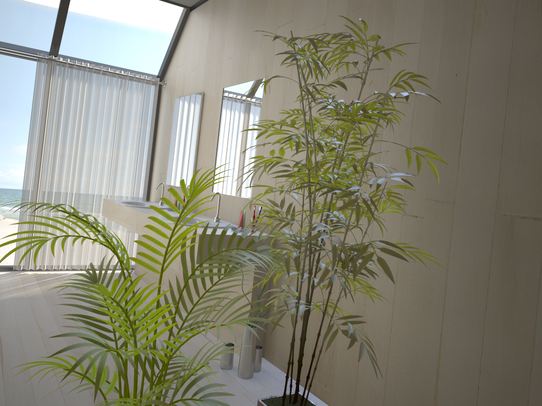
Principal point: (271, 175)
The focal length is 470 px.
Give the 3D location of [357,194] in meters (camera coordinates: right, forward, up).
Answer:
(0.28, 1.52, -0.06)

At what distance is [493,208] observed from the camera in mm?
1770

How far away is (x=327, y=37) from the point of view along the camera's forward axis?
2741mm

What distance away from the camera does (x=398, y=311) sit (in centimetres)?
210

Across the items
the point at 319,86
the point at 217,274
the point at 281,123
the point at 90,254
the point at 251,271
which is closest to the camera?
the point at 217,274

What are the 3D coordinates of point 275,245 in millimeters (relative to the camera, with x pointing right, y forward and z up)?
(29, 2986, -451)

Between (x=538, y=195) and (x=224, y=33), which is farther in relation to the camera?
(x=224, y=33)

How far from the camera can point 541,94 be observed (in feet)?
5.44

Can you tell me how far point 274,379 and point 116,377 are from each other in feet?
5.19

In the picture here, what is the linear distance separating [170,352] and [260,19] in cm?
267

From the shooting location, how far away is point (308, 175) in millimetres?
1757

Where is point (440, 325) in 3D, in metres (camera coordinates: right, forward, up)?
(0.69, 1.91, -0.61)

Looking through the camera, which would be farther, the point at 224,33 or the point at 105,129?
the point at 105,129

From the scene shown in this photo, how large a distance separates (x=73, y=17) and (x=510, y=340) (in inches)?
591

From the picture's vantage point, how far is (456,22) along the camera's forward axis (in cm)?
199

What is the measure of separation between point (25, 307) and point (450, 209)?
10.2 ft

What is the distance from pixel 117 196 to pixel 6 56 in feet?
35.5

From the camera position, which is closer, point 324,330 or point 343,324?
point 343,324

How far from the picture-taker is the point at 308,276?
178cm

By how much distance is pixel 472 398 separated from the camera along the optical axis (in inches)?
69.5

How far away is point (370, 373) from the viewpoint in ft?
7.24

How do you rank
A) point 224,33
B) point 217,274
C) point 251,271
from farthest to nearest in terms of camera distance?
point 224,33 > point 251,271 > point 217,274

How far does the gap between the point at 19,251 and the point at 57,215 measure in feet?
1.53
